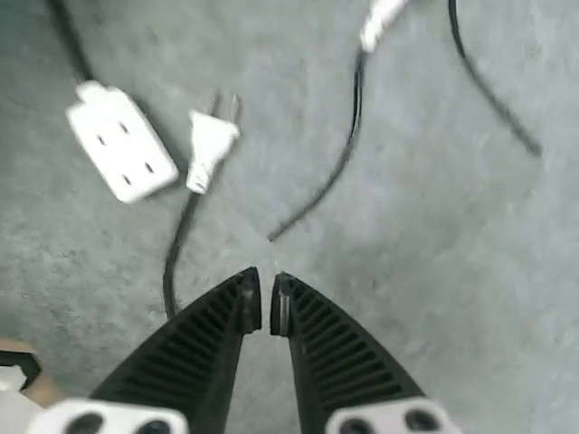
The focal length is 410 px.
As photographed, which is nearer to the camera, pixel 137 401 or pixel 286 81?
pixel 137 401

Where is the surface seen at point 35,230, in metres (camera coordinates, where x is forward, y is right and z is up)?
(0.212, -0.136, -0.007)

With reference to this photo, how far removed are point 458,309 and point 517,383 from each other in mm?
91

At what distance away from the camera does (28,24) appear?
189mm

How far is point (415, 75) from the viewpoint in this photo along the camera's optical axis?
0.236 m

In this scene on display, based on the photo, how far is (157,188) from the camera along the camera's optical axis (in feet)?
0.721

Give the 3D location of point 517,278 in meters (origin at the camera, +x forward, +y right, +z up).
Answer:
(0.288, 0.154, -0.043)

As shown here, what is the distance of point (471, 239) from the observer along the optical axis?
272mm

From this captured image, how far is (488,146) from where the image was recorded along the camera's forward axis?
0.844 ft

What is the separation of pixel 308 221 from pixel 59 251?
13.7 cm

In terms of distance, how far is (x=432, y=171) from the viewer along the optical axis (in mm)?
253

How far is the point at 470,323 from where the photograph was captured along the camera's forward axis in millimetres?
289

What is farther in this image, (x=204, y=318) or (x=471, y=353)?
(x=471, y=353)

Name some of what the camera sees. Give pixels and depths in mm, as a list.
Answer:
- bare grey worktop (434, 235): 265 mm
- white socket (122, 149): 192 mm
- loose plug (213, 136): 219 mm

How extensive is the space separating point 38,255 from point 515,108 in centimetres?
28.8

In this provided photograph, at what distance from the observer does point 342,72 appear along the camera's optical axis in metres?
0.226

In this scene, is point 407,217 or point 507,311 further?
point 507,311

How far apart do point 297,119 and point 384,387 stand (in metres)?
0.169
